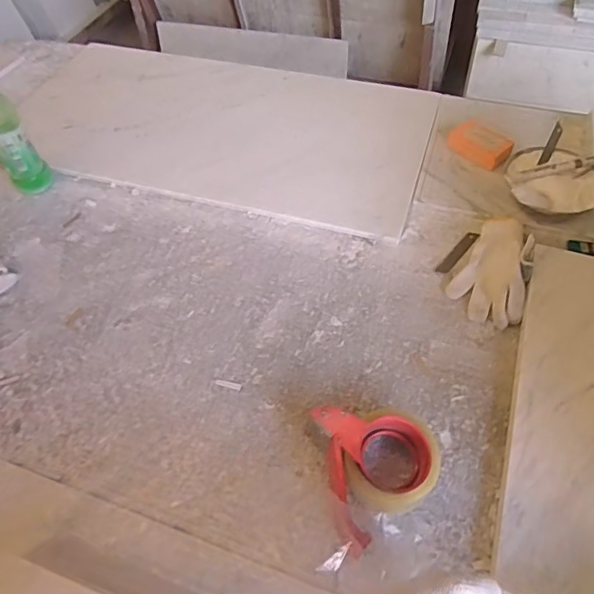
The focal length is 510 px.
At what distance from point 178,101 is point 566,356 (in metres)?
0.862

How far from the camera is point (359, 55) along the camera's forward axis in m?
2.043

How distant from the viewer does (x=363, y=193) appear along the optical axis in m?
0.851

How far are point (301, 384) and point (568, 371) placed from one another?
33.0 cm

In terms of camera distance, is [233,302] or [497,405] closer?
[497,405]

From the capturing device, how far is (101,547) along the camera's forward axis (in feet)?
1.804

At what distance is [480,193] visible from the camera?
0.814 meters

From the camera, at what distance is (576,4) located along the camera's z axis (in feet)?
5.438

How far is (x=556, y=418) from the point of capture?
0.585 meters

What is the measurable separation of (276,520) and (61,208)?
62.5 centimetres

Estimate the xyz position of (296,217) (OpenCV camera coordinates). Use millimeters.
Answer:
(-1, -129, 825)

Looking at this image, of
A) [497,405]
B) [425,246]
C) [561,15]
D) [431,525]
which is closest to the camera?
[431,525]

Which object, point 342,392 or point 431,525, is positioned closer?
point 431,525

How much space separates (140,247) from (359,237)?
1.129 ft

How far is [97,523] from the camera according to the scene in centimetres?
56.5

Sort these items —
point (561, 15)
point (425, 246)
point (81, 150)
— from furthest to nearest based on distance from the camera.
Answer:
1. point (561, 15)
2. point (81, 150)
3. point (425, 246)

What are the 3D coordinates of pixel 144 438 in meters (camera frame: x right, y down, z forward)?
(-0.182, 0.168, 0.627)

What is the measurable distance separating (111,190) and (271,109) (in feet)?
1.183

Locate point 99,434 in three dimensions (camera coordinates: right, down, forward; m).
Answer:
(-0.240, 0.166, 0.640)

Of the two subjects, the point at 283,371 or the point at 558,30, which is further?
the point at 558,30

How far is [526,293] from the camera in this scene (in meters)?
0.692

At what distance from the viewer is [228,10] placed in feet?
6.684

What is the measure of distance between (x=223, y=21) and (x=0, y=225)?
5.325ft
